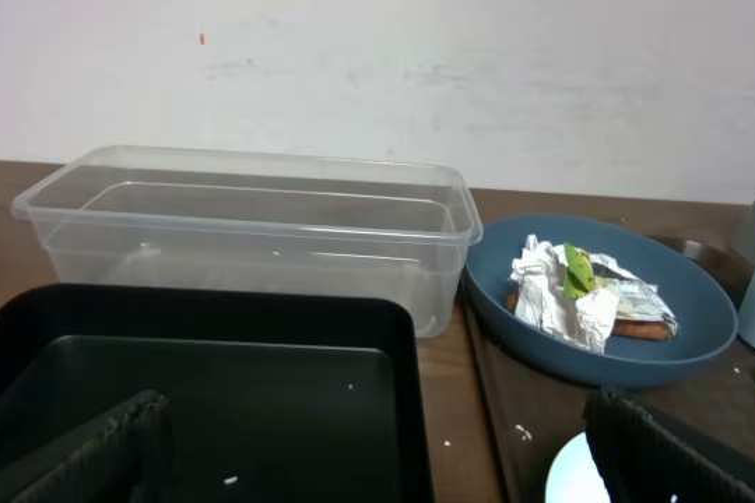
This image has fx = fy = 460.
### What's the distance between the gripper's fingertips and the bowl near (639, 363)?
25.2 cm.

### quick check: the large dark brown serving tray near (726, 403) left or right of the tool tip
Right.

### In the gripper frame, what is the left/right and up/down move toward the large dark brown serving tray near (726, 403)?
Right 24.5 cm; down 16.1 cm.

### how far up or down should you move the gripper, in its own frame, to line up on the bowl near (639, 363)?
Down 11.5 cm.

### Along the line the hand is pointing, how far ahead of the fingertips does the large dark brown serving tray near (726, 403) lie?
16.6 cm.

